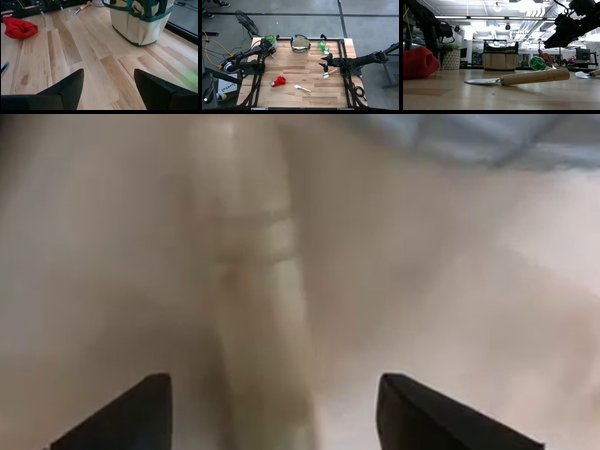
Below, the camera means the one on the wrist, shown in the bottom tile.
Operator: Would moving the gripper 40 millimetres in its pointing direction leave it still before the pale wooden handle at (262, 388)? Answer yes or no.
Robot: no
